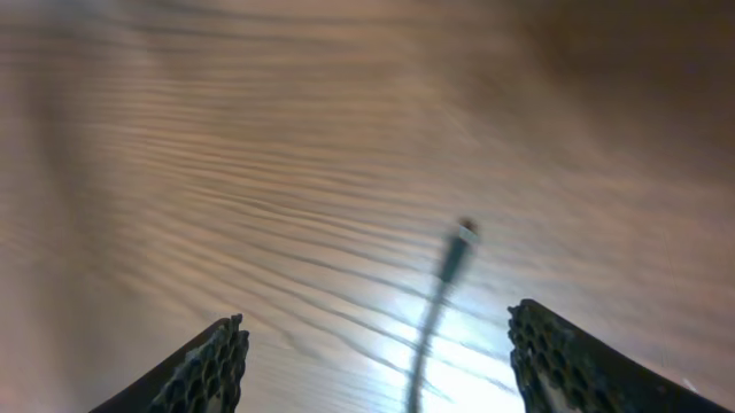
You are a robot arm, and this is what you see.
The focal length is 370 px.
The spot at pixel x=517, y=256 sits 18 cm from the camera.
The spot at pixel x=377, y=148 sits 20 cm from the camera.
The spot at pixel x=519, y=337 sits 9 cm from the camera.
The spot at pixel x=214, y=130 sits 25 cm from the camera.
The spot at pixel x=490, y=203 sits 18 cm from the camera.
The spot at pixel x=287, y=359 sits 24 cm from the camera.
